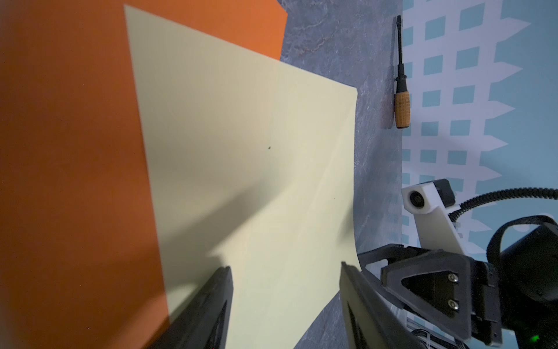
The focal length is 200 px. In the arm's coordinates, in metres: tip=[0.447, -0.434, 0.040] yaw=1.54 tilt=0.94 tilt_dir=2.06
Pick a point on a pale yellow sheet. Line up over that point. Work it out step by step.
Pale yellow sheet: pixel (248, 124)
Going straight down, the gripper lands at: (249, 262)
Error right in the picture ≈ -0.002 m
Error up in the picture ≈ 0.073 m
Picture right, in the arm's axes = (cos(yaw), sin(yaw)) = (cos(1.54), sin(1.54)) = (0.031, 1.000)
Picture up, in the arm's axes = (-sin(yaw), cos(yaw)) = (-1.000, 0.031)
Move = error right × picture right + error up × picture up = -0.002 × (0.031, 1.000) + 0.073 × (-1.000, 0.031) = (-0.073, 0.000) m
Goal = tip + move = (0.447, -0.434) + (-0.073, 0.000) = (0.374, -0.434) m
Distance to move = √((-0.073)² + 0.000²) = 0.073 m
Lined up already (within 0.02 m)? 0.073 ≥ 0.02, so no
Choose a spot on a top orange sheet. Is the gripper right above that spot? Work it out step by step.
Top orange sheet: pixel (82, 291)
Going straight down, the gripper lands at: (249, 262)
Error right in the picture ≈ -0.066 m
Error up in the picture ≈ 0.018 m, ignoring height (the point only appears below the landing spot because of the viewpoint)
Picture right, in the arm's axes = (cos(yaw), sin(yaw)) = (cos(1.54), sin(1.54)) = (0.031, 1.000)
Picture up, in the arm's axes = (-sin(yaw), cos(yaw)) = (-1.000, 0.031)
Move = error right × picture right + error up × picture up = -0.066 × (0.031, 1.000) + 0.018 × (-1.000, 0.031) = (-0.020, -0.065) m
Goal = tip + move = (0.447, -0.434) + (-0.020, -0.065) = (0.427, -0.499) m
Distance to move = √((-0.020)² + (-0.065)²) = 0.068 m
Lined up (within 0.02 m)? 0.068 ≥ 0.02, so no
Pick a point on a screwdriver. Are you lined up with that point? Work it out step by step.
Screwdriver: pixel (402, 93)
Going straight down, the gripper lands at: (249, 262)
Error right in the picture ≈ 0.306 m
Error up in the picture ≈ 0.154 m
Picture right, in the arm's axes = (cos(yaw), sin(yaw)) = (cos(1.54), sin(1.54)) = (0.031, 1.000)
Picture up, in the arm's axes = (-sin(yaw), cos(yaw)) = (-1.000, 0.031)
Move = error right × picture right + error up × picture up = 0.306 × (0.031, 1.000) + 0.154 × (-1.000, 0.031) = (-0.145, 0.311) m
Goal = tip + move = (0.447, -0.434) + (-0.145, 0.311) = (0.302, -0.123) m
Distance to move = √((-0.145)² + 0.311²) = 0.343 m
Lined up (within 0.02 m)? 0.343 ≥ 0.02, so no
